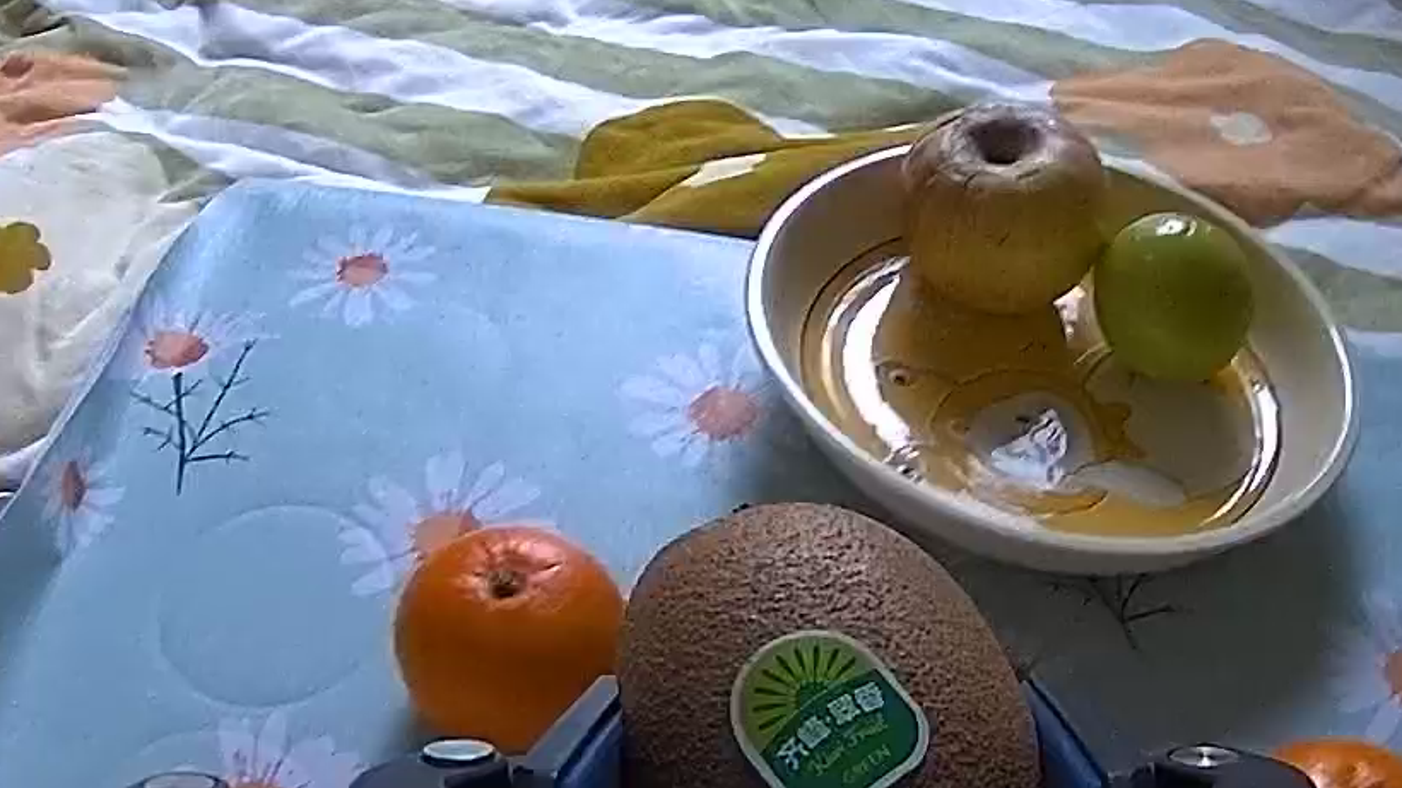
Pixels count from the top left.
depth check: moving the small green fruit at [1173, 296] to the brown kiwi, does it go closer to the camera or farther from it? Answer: Closer
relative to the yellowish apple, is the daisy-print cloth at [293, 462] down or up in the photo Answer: Down
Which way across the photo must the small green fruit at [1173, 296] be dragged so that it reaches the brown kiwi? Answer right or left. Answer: Left
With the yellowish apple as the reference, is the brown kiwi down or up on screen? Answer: Down
